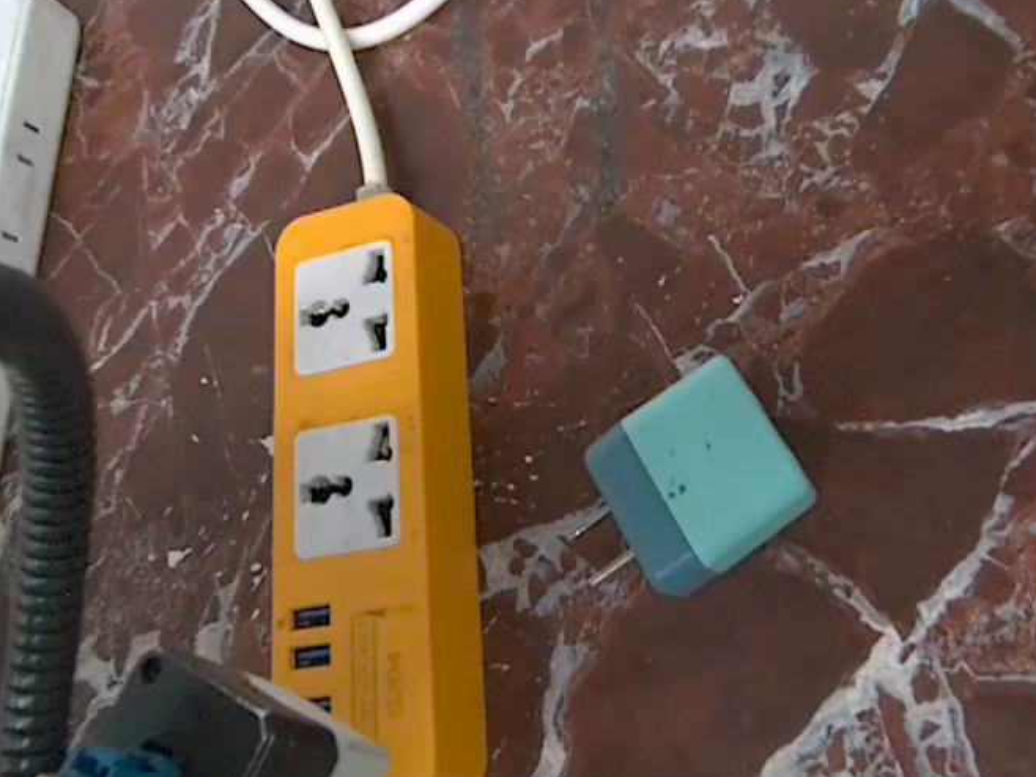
Which side, right or left, should the arm veer to deliberately nudge the teal plug near [701, 481]? Right.
If something is placed just left of the teal plug near [701, 481] in the picture, is it on the side of the teal plug near [701, 481] that faces the yellow power strip near [375, 448]? Yes.
